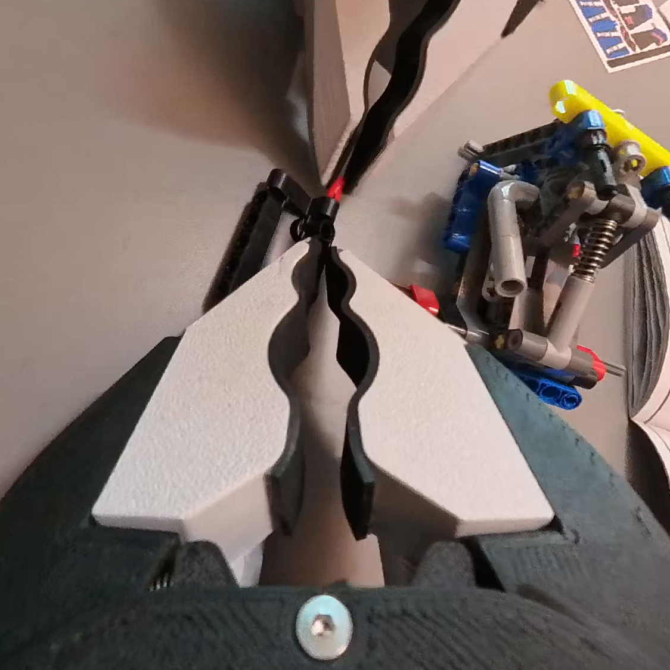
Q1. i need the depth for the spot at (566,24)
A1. The range from the camera to the spot at (566,24) is 10 in.

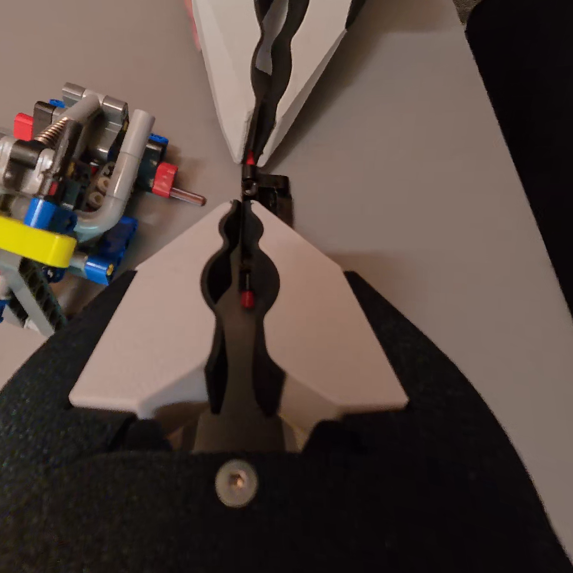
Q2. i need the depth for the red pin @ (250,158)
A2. The range from the camera to the red pin @ (250,158) is 6 in.

